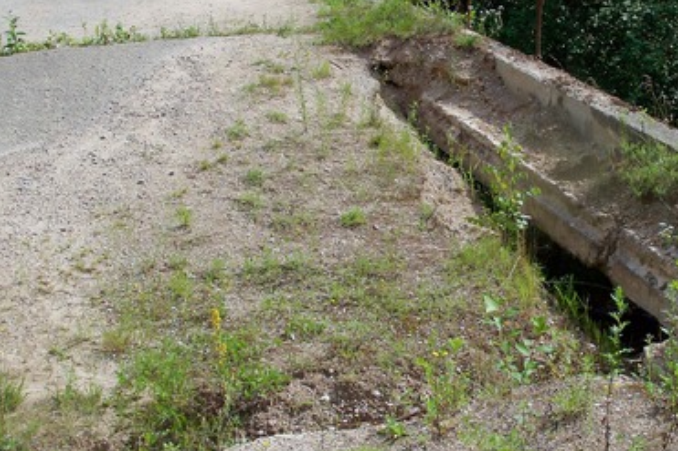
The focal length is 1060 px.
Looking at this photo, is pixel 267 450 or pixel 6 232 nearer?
pixel 267 450

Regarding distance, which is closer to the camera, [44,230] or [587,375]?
[587,375]

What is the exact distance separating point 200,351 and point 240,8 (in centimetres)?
667

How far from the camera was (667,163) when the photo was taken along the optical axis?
20.6 feet

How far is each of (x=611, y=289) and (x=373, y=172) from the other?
1.85m

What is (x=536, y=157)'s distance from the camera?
749 cm

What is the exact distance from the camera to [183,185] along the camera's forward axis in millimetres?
7167

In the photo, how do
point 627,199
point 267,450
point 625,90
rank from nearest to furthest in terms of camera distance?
1. point 267,450
2. point 627,199
3. point 625,90

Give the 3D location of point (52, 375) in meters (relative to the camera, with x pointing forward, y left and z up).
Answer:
(5.36, 1.36, -0.71)

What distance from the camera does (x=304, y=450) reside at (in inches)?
182

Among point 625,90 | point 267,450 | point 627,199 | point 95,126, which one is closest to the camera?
point 267,450

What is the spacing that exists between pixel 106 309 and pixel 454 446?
7.39ft

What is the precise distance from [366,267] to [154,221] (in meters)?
1.43

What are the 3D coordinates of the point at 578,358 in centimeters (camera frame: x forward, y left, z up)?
(541, -124, -69)

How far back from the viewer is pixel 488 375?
528 centimetres

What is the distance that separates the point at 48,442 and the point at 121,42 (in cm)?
569

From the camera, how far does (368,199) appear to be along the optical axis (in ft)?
22.9

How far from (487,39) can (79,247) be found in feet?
13.9

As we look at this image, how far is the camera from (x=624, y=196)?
6567 mm

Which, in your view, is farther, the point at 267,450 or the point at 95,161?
the point at 95,161

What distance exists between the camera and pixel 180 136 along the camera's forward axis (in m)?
7.84

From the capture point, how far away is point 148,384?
5.18m

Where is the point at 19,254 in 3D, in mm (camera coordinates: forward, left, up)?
(6395, 1820, -158)
